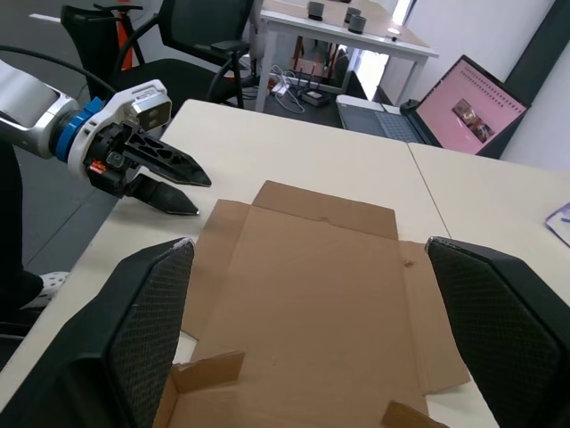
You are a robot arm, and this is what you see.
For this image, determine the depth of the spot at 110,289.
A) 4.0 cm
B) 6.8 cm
B

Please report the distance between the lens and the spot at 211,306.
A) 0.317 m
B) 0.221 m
A

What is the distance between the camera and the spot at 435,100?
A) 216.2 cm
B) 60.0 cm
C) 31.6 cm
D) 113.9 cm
D

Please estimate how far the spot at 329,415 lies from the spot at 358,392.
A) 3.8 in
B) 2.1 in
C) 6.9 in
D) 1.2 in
D

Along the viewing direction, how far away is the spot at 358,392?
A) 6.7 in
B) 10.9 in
B

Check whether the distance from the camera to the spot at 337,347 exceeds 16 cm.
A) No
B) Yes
B

